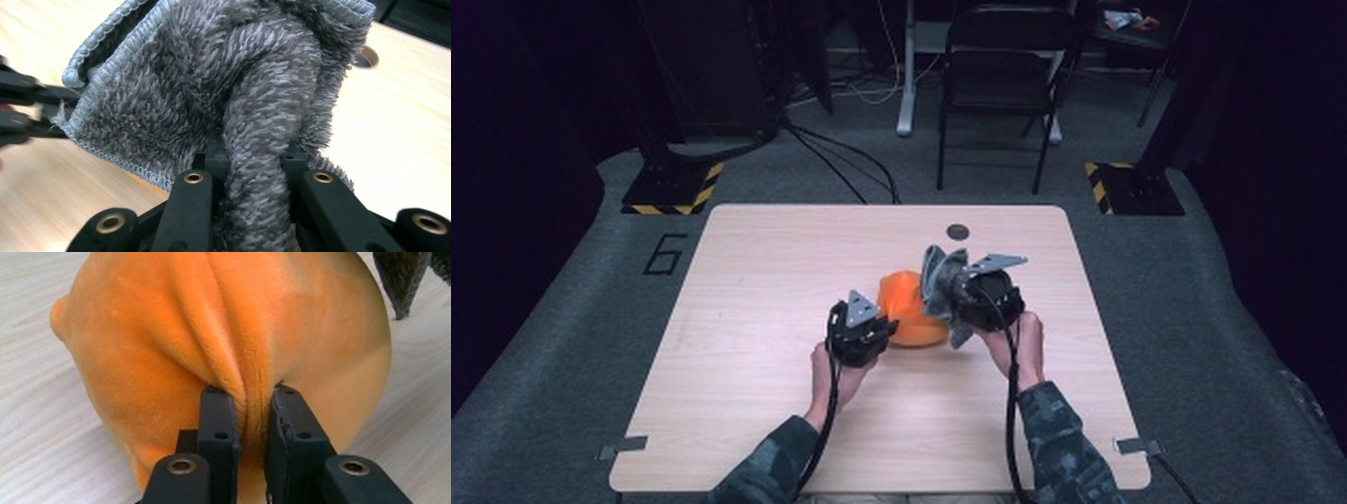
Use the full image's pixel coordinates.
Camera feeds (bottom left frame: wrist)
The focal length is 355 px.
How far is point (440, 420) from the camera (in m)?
0.206
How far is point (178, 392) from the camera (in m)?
0.105
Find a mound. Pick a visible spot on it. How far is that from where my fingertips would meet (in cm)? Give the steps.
Where the fingertips would meet: pixel (248, 418), depth: about 11.4 cm
Mound: pixel (223, 322), depth: about 9.3 cm
Ahead = object depth - fingertip depth = 9.3 - 11.4 = -2.1 cm
Right of the fingertips: about -0.8 cm
Down from the fingertips: about -2.6 cm
Total distance = sqrt(ahead^2 + right^2 + down^2) = sqrt((-2.1)^2 + (-0.8)^2 + (-2.6)^2) = 3.4 cm
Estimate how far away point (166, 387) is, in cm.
10.5
